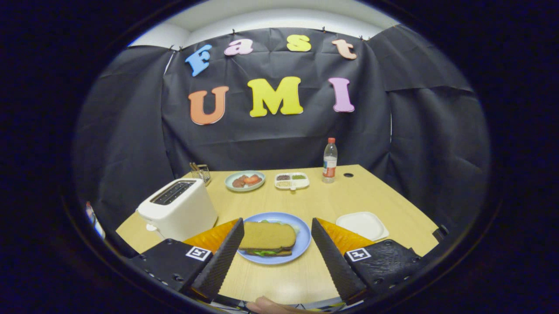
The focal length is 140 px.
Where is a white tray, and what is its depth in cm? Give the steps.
Location: (291, 184)
Endpoints: (274, 181), (309, 181)
Size in pixels = 309 - 274 = 35 px
Real size ~ 16.4 cm
Depth = focal length * real size / size in pixels = 140 * 16.4 / 35 = 65.6 cm
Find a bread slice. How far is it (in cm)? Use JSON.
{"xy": [268, 236], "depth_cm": 28.0}
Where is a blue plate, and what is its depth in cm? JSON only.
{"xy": [274, 217], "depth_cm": 38.6}
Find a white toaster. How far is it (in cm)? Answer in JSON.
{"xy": [177, 212], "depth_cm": 21.2}
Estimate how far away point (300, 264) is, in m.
0.223
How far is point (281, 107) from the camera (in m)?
0.868
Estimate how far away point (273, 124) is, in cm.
89.8
